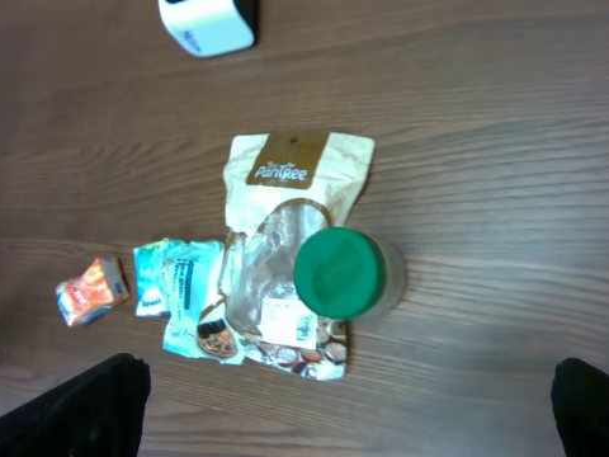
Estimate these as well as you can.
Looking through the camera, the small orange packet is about 44.5 centimeters away.
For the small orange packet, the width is 4.6 centimeters.
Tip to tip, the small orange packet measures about 7.6 centimeters.
